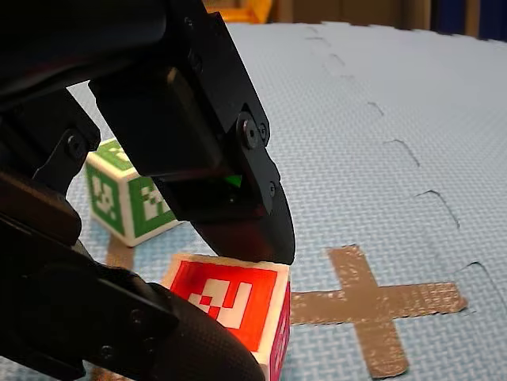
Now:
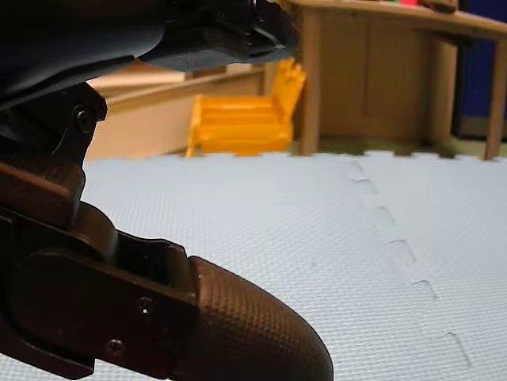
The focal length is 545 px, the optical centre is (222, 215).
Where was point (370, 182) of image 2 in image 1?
[326, 39]
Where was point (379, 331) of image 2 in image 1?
[323, 138]
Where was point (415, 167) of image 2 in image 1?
[373, 32]
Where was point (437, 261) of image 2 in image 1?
[387, 94]
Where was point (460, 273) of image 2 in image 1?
[410, 104]
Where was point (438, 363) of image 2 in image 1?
[383, 165]
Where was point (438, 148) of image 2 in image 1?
hidden
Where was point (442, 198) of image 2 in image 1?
[397, 53]
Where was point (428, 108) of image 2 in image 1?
[408, 20]
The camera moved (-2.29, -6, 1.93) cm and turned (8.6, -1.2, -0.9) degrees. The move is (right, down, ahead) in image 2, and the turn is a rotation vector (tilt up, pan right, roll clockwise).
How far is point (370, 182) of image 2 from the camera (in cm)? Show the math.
In image 1: (326, 39)
Lens distortion: too large to triangulate
Depth by eye ~ 46.3 cm
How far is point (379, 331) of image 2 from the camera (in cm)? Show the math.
In image 1: (323, 138)
Lens distortion: too large to triangulate
Depth by eye ~ 27.5 cm
